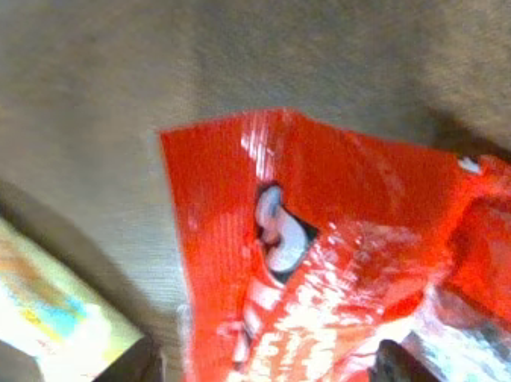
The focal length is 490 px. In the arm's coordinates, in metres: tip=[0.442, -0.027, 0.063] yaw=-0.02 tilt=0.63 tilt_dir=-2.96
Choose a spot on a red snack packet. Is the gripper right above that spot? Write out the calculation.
Red snack packet: at (344, 225)
Spot straight below the gripper: (322, 295)
Gap right in the image ≈ 0.002 m
Gap up in the image ≈ 0.017 m
Image right, in the arm's axes = (cos(yaw), sin(yaw)) = (cos(-0.02), sin(-0.02)) = (1.000, -0.020)
Image up, in the arm's axes = (-sin(yaw), cos(yaw)) = (0.020, 1.000)
Move = gap right × image right + gap up × image up = 0.002 × (1.000, -0.020) + 0.017 × (0.020, 1.000) = (0.002, 0.017) m
Target = tip + move = (0.442, -0.027) + (0.002, 0.017) = (0.444, -0.010) m
Distance to move = √(0.002² + 0.017²) = 0.017 m
Lined up (within 0.02 m)? 0.017 < 0.02, so yes
